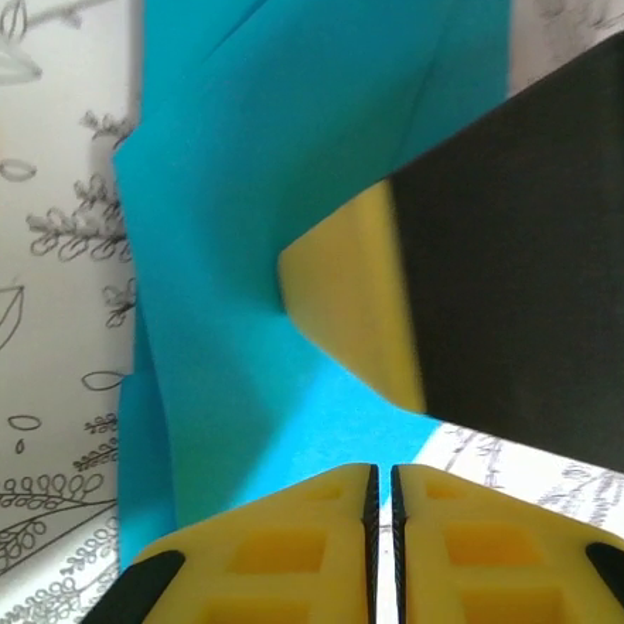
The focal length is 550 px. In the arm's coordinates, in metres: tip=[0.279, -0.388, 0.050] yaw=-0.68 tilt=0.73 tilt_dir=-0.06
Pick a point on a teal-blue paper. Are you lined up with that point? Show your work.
Teal-blue paper: pixel (344, 78)
Where the gripper would land, going straight down: (300, 439)
Offset right in the image: about 0.011 m
Offset up in the image: about 0.077 m
Image right, in the arm's axes = (cos(yaw), sin(yaw)) = (cos(-0.68), sin(-0.68)) = (0.778, -0.629)
Image up, in the arm's axes = (-sin(yaw), cos(yaw)) = (0.629, 0.778)
Move = offset right * image right + offset up * image up = 0.011 * (0.778, -0.629) + 0.077 * (0.629, 0.778) = (0.057, 0.053) m
Target = tip + move = (0.279, -0.388) + (0.057, 0.053) = (0.336, -0.335) m
Length of the move = sqrt(0.057^2 + 0.053^2) = 0.078 m
Lined up (within 0.02 m)? 0.078 >= 0.02, so no
